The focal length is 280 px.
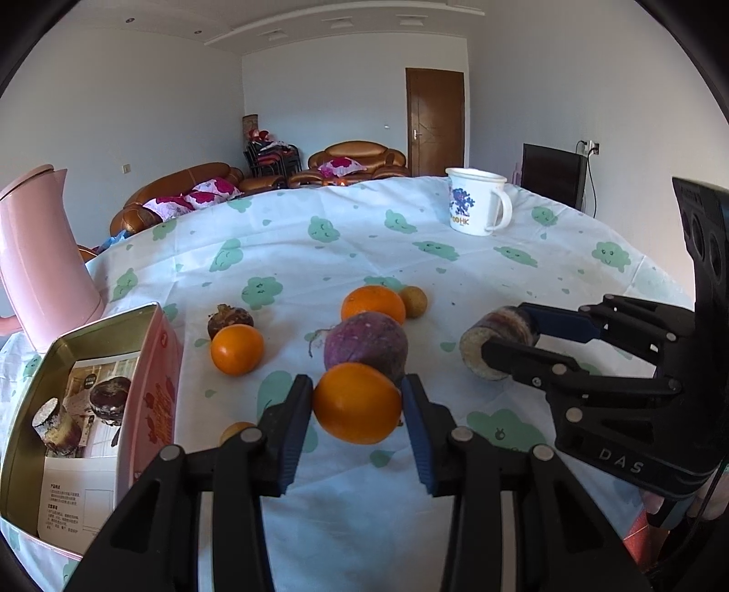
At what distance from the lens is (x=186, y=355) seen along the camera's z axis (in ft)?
0.656

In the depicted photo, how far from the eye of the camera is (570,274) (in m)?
0.287

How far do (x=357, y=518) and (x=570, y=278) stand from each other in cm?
35.6

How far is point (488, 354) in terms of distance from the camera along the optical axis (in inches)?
5.32

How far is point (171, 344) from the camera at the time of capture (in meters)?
0.185

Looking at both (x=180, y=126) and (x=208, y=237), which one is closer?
(x=208, y=237)

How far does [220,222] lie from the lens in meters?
0.371

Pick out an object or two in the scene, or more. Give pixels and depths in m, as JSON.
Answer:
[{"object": "white mug", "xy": [476, 207], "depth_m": 0.364}, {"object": "orange", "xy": [358, 403], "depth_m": 0.105}, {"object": "round purple fruit", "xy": [367, 344], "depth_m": 0.142}, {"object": "open pink tin", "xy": [151, 392], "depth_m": 0.130}, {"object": "small yellow fruit", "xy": [413, 300], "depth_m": 0.222}, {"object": "dark fruit", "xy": [230, 318], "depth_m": 0.205}]

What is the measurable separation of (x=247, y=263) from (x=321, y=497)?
0.974 ft

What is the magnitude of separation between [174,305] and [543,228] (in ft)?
1.755

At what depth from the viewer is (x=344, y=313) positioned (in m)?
0.201

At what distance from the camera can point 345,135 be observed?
141.04 inches

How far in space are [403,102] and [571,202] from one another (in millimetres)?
3271

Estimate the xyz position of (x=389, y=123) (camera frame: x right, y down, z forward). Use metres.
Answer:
(0.489, -2.779, 3.425)

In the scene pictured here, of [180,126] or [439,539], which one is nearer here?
[439,539]

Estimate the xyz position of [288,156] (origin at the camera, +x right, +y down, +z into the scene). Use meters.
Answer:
(-0.985, -2.241, 3.511)

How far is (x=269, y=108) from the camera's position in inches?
133.72

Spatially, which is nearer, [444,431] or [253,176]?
[444,431]
